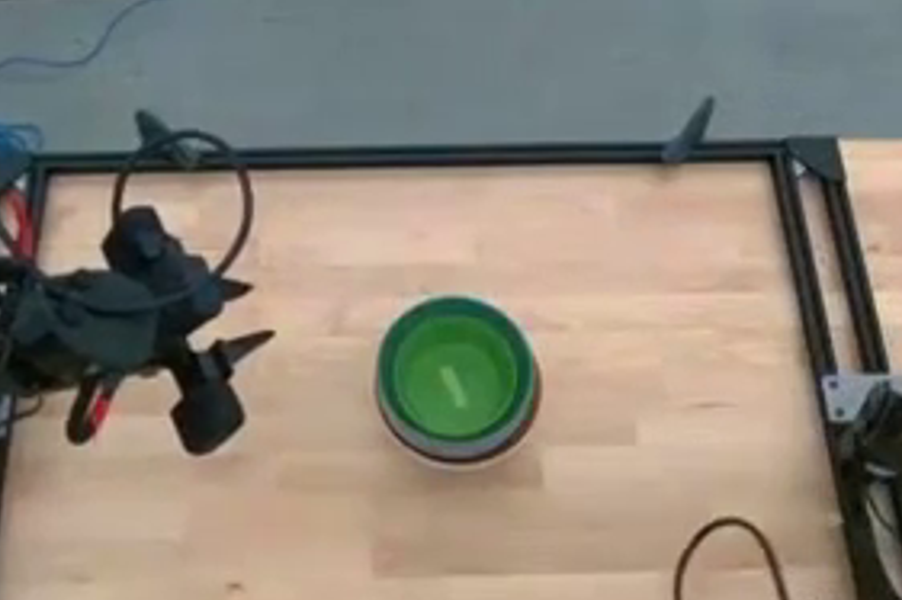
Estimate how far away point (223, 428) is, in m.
0.72
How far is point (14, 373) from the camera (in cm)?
67.7
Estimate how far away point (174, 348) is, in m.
0.72
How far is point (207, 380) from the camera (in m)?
0.73
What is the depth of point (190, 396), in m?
0.73
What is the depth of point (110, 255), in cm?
78.4
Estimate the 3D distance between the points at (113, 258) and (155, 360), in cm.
10.0
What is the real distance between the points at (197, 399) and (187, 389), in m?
0.01
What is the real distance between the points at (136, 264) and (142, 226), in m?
0.07
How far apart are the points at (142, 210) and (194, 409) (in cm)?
15.7
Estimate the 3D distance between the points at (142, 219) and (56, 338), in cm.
16.9
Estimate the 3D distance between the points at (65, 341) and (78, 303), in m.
0.03
